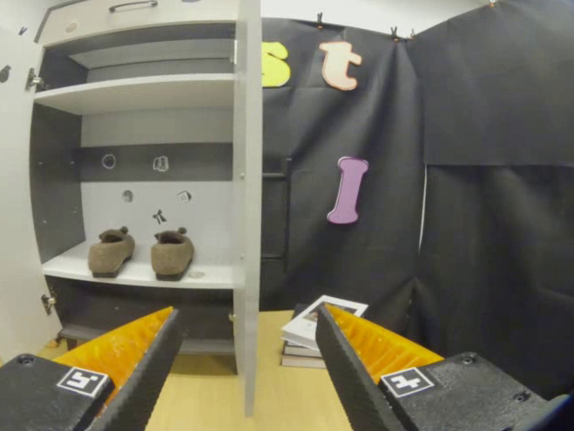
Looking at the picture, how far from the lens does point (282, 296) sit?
116.5cm

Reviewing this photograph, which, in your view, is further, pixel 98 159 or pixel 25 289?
pixel 98 159

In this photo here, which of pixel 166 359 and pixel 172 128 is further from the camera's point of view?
pixel 172 128

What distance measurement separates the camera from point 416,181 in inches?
44.28

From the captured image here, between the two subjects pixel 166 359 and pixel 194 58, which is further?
pixel 194 58

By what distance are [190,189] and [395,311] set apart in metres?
1.13

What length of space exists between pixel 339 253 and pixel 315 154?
18.76 inches

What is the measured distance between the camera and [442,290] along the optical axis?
1.02 m

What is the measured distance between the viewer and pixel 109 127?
66.8cm

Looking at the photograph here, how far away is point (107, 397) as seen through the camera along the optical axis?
5.7cm

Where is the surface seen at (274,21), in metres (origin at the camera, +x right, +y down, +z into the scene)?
(-0.014, -0.982, 0.970)

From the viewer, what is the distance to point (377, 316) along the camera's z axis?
1242mm

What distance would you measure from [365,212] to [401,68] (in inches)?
30.43

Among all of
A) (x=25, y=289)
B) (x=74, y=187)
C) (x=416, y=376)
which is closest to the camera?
(x=416, y=376)

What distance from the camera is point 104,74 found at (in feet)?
1.98

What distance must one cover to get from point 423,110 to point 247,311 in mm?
1197

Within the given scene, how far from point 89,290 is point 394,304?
4.197ft

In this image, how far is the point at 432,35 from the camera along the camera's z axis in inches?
33.29

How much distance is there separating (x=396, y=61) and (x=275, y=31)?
578 mm

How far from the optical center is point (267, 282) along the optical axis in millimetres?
1138

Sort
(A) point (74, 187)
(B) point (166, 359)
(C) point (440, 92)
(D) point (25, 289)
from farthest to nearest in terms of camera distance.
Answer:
(C) point (440, 92), (A) point (74, 187), (D) point (25, 289), (B) point (166, 359)

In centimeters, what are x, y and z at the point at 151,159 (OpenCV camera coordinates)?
(-38.8, -18.3, 72.1)

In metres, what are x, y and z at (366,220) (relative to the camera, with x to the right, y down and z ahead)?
(0.340, 0.025, 1.159)
